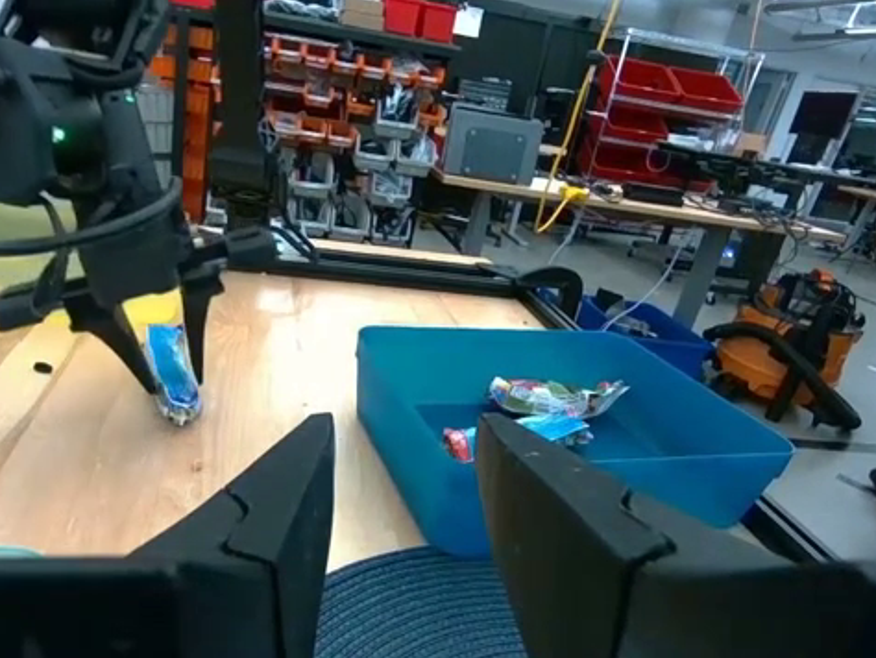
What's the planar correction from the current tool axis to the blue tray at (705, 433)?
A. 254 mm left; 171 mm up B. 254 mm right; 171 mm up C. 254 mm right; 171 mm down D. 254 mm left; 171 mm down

C

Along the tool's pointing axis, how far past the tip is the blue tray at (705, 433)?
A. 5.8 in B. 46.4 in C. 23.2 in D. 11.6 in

D

